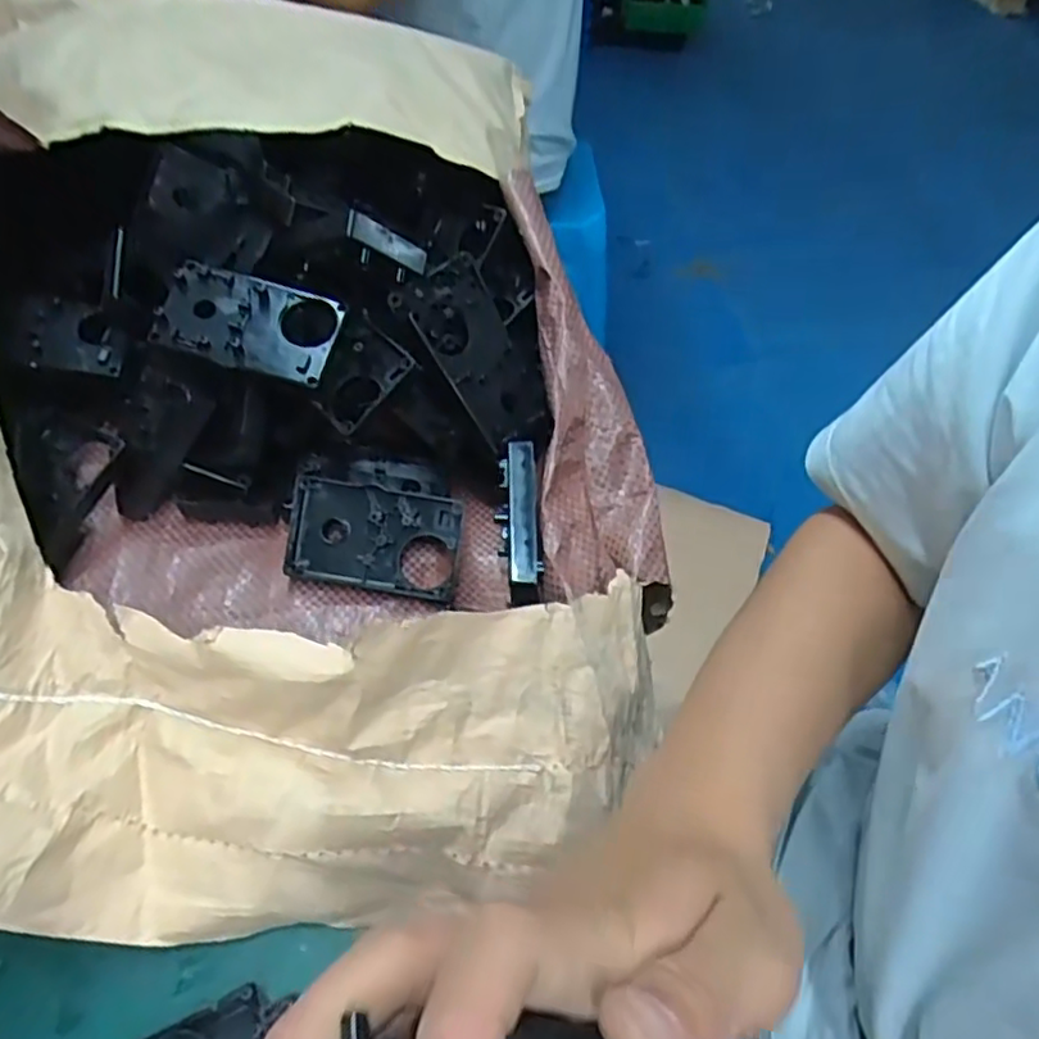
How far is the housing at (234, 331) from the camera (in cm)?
43.3
